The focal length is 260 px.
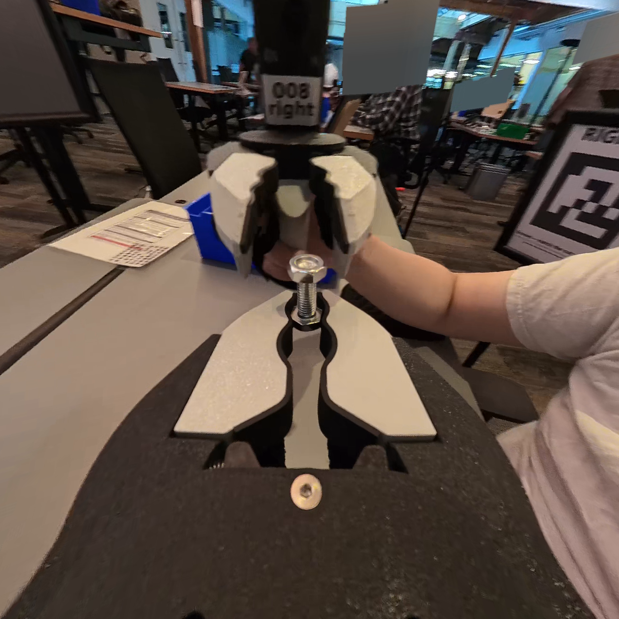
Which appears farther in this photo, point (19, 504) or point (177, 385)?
point (19, 504)

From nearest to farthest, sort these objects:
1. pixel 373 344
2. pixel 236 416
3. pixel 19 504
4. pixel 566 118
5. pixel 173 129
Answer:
pixel 236 416 < pixel 373 344 < pixel 19 504 < pixel 566 118 < pixel 173 129

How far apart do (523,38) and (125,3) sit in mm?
6788

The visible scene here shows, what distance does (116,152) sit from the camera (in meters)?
3.46

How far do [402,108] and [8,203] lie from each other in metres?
3.06

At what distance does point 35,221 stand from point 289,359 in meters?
2.62

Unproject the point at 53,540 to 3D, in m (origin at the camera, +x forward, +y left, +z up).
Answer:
(0.204, 0.201, -0.181)

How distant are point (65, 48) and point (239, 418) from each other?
102.8 cm

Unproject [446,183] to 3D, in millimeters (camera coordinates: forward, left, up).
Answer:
(4115, -2164, 2000)

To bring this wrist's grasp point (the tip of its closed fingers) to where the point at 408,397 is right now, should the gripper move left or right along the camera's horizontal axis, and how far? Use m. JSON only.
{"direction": "right", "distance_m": 0.029}

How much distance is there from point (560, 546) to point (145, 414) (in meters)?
0.38

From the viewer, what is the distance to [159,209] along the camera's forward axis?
671 millimetres

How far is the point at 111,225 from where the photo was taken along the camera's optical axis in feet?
1.90

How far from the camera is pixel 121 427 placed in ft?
0.21

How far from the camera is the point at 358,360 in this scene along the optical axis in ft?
0.28

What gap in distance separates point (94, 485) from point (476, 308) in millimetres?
371

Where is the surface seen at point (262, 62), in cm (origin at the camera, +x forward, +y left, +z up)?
(16.2, 2.9, 15.4)

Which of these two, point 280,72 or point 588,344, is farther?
point 588,344

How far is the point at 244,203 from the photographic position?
0.333ft

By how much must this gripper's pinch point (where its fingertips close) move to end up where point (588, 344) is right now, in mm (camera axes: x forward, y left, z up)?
(126, -292, -45)

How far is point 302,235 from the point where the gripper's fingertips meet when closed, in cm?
6.9

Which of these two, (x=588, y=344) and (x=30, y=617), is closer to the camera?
(x=30, y=617)

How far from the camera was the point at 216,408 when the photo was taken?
0.07 metres

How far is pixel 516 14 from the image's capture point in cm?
462.4

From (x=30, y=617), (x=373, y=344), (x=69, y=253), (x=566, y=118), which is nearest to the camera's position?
(x=30, y=617)

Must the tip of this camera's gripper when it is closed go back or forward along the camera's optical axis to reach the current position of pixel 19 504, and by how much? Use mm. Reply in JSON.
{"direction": "forward", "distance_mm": 73}

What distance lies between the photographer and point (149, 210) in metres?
0.66
